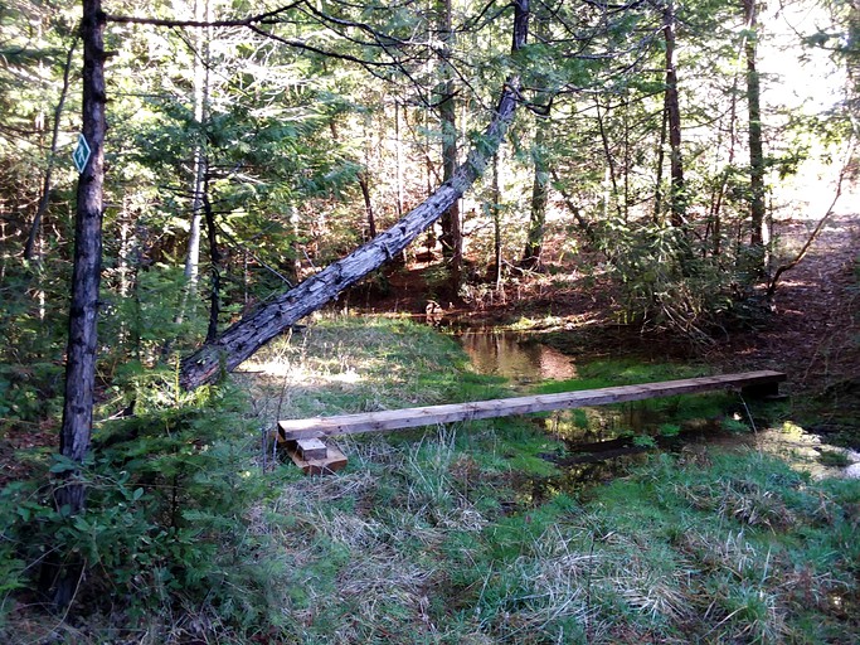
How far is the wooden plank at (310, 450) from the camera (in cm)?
526.6
